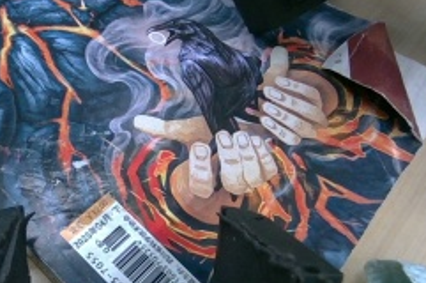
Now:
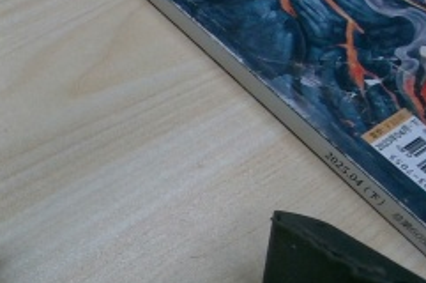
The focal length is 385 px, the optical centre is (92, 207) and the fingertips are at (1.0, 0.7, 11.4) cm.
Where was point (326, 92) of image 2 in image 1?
[29, 182]
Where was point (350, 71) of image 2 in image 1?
[59, 152]
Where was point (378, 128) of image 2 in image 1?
[79, 221]
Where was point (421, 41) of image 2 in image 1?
[136, 110]
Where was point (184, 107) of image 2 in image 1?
out of view
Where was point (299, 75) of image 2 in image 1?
[3, 162]
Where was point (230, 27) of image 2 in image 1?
out of view
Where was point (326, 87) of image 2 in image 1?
[29, 175]
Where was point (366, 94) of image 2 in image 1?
[71, 180]
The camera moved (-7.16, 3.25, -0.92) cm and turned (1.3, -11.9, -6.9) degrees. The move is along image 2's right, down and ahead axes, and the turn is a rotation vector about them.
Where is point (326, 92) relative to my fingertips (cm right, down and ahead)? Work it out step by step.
Same point in image 1: (29, 182)
Lens distortion: small
Without the rotation = (29, 182) rotated by (-1.3, 11.9, 6.9) degrees = (112, 189)
Shift in x = 112 − 326 = -214 px
Pixels from centre = 112 − 92 = 20 px
Depth = (focal length × move right − pixels from centre × move ahead) / shift = (385 × (-7.16) − 20 × (-0.92)) / (-214) = (-2756.6 − (-18.4)) / (-214) = -2738.2 / (-214) = 12.8 cm
Right of the camera = (x − centre x) × depth / focal length = (326 − 92) × 12.8 / 385 = 7.8 cm
Down from the camera = (y − centre y) × depth / focal length = (92 − 207) × 12.8 / 385 = -3.8 cm
Offset = (right, down, depth) − fingertips = (7.8, -3.8, 12.8) − (1.0, 0.7, 11.4) = (6.8, -4.5, 1.4) cm
Would closing now pinch that exact spot? no
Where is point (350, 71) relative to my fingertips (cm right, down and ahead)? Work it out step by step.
Same point in image 1: (59, 152)
Lens distortion: small
Without the rotation = (59, 152) rotated by (-1.3, 11.9, 6.9) degrees = (145, 162)
Shift in x = 145 − 350 = -205 px
Pixels from centre = 145 − 92 = 53 px
Depth = (focal length × move right − pixels from centre × move ahead) / shift = (385 × (-7.16) − 53 × (-0.92)) / (-205) = (-2756.6 − (-48.76)) / (-205) = -2707.84 / (-205) = 13.2 cm
Right of the camera ≈ 9.0 cm
Down from the camera ≈ -4.7 cm
Offset = (right, down, depth) − fingertips = (9.0, -4.7, 13.2) − (1.0, 0.7, 11.4) = (8.0, -5.4, 1.8) cm
Would closing now pinch that exact spot? no
